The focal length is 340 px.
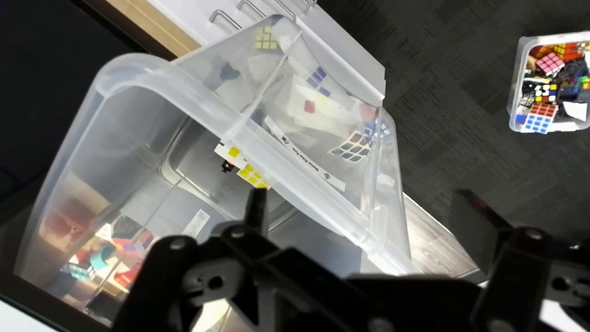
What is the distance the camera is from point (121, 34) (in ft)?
1.672

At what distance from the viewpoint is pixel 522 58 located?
3.834 ft

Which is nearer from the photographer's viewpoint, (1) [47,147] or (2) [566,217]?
(1) [47,147]

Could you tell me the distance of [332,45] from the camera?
102.5 cm

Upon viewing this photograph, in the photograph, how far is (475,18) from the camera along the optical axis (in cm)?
122.7

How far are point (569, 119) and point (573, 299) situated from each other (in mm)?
1445

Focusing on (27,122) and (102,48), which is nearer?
(27,122)

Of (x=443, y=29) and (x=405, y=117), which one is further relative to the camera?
(x=405, y=117)

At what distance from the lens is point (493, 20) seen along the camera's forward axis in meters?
1.218

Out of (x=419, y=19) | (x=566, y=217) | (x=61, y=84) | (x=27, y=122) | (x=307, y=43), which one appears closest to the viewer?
(x=27, y=122)

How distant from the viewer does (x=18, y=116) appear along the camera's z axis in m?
0.353

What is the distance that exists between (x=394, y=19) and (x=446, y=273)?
1.456 meters

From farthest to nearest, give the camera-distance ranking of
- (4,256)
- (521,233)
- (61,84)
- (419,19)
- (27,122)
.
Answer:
(419,19) > (61,84) > (27,122) > (4,256) > (521,233)

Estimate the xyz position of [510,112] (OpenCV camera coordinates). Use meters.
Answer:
(0.797, -0.205, 1.267)

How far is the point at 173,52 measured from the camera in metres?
0.548

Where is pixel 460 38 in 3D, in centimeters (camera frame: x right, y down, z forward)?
(61.5, -48.7, 127.5)

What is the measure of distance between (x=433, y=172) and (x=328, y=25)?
34.58 inches

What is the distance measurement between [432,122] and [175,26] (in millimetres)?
1220

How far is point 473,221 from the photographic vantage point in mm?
140

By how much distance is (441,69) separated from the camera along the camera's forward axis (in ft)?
4.443

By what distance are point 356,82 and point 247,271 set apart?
92.0 centimetres

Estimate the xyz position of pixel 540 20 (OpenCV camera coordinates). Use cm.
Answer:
(85.1, -51.1, 118.4)

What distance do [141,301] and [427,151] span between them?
63.53 inches
